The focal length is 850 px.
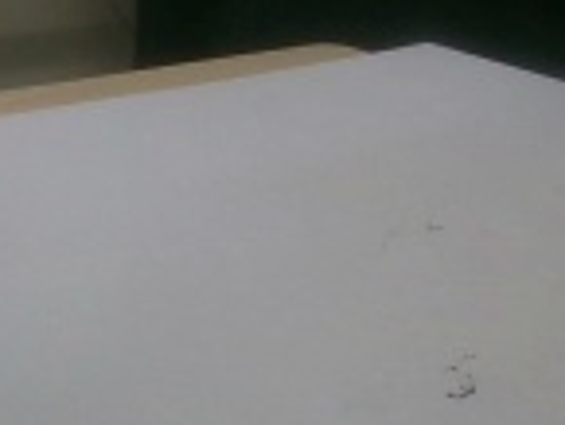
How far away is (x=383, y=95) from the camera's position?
0.59 metres

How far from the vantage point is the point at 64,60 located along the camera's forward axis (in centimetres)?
173.4

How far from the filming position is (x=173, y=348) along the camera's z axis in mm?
272

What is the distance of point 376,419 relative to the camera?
0.25 meters

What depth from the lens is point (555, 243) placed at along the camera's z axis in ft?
1.28

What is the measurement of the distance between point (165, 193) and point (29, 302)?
116 millimetres

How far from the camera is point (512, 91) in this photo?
64.3 centimetres

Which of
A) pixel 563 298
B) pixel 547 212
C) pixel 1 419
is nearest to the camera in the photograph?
pixel 1 419

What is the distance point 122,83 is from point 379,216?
31.1cm

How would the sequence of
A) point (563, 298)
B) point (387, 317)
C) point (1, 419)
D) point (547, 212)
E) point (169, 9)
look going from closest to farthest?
point (1, 419) < point (387, 317) < point (563, 298) < point (547, 212) < point (169, 9)

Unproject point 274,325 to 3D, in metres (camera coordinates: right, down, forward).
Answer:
(-0.003, 0.040, 0.295)

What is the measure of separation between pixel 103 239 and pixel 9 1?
1.40 meters

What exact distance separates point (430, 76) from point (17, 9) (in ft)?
3.87

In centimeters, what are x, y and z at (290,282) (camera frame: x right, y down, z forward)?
(0.2, 2.7, 32.5)

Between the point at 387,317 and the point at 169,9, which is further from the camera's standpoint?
the point at 169,9

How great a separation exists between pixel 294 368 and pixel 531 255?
0.15 meters

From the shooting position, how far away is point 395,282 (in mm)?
336

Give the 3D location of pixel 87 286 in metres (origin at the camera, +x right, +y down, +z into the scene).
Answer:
(-0.071, 0.027, 0.302)

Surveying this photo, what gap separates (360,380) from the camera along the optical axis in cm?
27.0

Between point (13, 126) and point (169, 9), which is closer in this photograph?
point (13, 126)

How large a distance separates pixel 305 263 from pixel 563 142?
0.843 ft

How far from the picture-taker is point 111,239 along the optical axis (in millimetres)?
341
